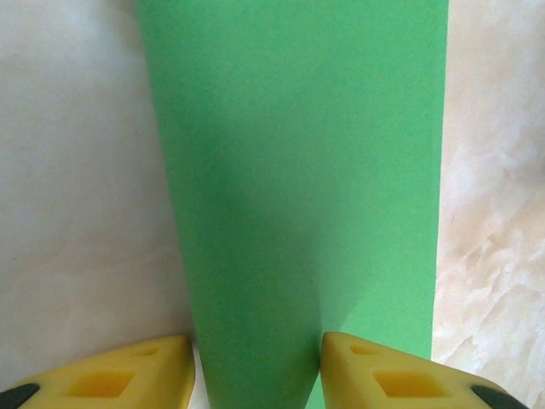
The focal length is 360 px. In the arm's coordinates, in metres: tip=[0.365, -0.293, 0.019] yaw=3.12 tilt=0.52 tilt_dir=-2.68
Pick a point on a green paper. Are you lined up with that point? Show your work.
Green paper: pixel (299, 108)
Spot straight below the gripper: (253, 348)
Offset right in the picture ≈ 0.012 m
Offset up in the picture ≈ 0.061 m
Picture right, in the arm's axes = (cos(yaw), sin(yaw)) = (cos(3.12), sin(3.12)) = (-1.000, 0.022)
Picture up, in the arm's axes = (-sin(yaw), cos(yaw)) = (-0.022, -1.000)
Move = offset right × picture right + offset up × picture up = 0.012 × (-1.000, 0.022) + 0.061 × (-0.022, -1.000) = (-0.013, -0.061) m
New position = tip + move = (0.365, -0.293) + (-0.013, -0.061) = (0.352, -0.354) m
Distance to move = √((-0.013)² + (-0.061)²) = 0.062 m
Lined up (within 0.02 m)? 0.062 ≥ 0.02, so no
